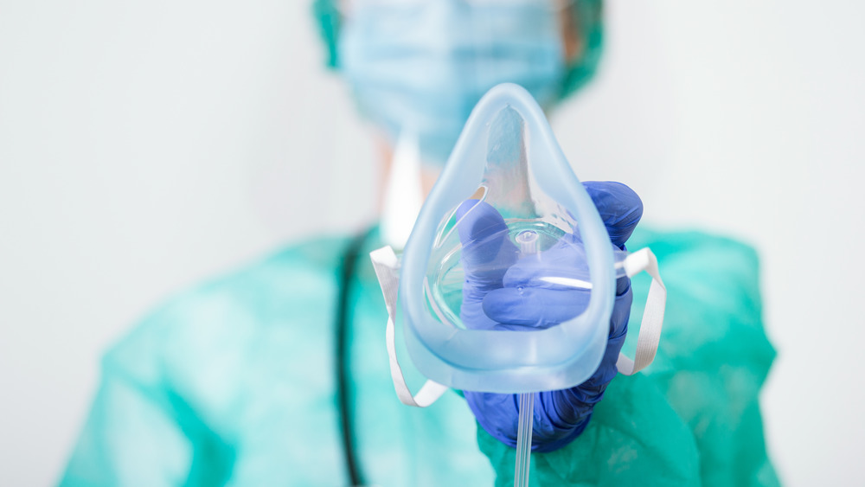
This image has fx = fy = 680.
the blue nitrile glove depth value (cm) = 28.1
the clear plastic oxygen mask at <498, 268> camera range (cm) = 29.2
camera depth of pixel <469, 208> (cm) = 29.8
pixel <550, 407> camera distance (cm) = 31.1
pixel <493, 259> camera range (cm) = 29.3
